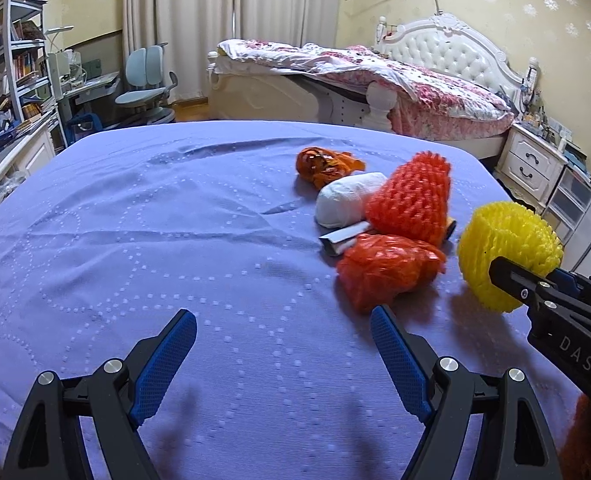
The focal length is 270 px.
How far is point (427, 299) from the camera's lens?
16.9cm

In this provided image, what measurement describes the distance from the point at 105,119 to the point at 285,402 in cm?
288.6

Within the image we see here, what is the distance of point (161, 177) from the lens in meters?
0.261

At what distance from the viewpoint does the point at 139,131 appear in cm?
38.4

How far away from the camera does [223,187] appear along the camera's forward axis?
0.252m

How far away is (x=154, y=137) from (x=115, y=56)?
2604 mm

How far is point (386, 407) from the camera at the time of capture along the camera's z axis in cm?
11.7

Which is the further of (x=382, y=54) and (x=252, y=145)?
(x=382, y=54)

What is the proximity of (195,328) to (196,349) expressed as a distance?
34 millimetres

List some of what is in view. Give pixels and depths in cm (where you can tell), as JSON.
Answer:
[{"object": "bedspread", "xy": [150, 232], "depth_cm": 19.9}, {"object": "crumpled orange plastic bag", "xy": [387, 271], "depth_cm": 14.5}, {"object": "orange foam net", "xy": [414, 200]}, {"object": "orange wrapper", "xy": [324, 161], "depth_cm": 23.7}, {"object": "grey wrapper", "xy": [341, 238], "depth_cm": 19.1}, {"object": "white wad", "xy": [343, 205], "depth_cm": 20.0}]

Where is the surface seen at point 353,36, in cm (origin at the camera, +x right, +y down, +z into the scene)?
(81.5, -269.8, 269.7)

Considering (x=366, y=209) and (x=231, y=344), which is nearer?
(x=231, y=344)

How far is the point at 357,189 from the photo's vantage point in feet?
0.667

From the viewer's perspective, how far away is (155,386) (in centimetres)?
7.0

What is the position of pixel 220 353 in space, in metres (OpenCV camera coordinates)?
(-0.041, 0.064, 0.135)

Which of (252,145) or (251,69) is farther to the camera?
(251,69)

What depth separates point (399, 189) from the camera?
0.172 m

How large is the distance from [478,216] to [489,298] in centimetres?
5.5
